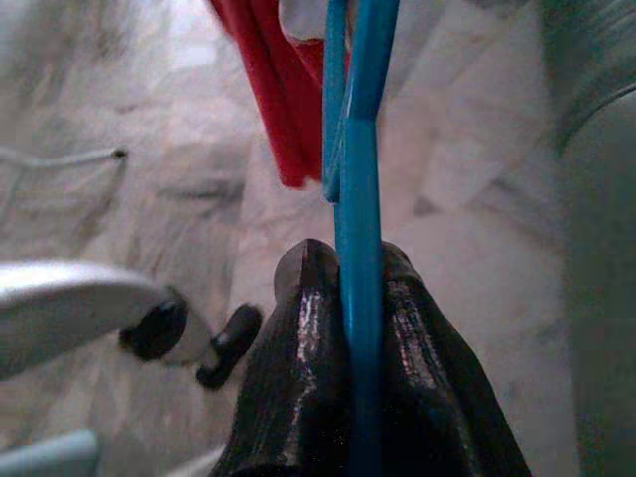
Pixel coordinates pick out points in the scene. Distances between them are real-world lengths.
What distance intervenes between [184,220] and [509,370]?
28.10 inches

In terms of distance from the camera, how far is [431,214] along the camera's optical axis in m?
0.743

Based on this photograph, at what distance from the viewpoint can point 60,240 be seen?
100.1cm

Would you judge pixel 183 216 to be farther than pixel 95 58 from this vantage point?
No

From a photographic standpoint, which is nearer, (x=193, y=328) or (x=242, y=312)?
(x=193, y=328)

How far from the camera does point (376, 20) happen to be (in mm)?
64

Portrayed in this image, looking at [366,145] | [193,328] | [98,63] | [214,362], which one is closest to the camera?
[366,145]

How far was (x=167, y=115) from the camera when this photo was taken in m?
1.024

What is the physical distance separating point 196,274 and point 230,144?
0.314 meters

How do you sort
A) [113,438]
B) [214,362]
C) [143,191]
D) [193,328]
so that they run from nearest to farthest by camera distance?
1. [193,328]
2. [214,362]
3. [113,438]
4. [143,191]

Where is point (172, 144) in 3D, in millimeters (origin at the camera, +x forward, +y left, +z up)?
(989, 363, 240)

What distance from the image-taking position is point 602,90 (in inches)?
13.84

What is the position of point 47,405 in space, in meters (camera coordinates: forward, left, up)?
(0.886, 0.600, -0.362)

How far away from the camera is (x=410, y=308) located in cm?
6.4

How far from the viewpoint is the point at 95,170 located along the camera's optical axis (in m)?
1.045

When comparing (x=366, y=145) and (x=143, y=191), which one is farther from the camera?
(x=143, y=191)

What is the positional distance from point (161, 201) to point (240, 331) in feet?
1.327

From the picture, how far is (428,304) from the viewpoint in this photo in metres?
0.065

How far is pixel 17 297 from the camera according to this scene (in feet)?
1.033

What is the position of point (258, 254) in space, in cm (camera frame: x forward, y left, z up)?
(82.6, 12.3, -2.9)

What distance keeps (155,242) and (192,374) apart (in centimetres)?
31.4

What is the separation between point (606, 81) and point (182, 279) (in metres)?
0.784

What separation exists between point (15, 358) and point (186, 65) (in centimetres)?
93.4
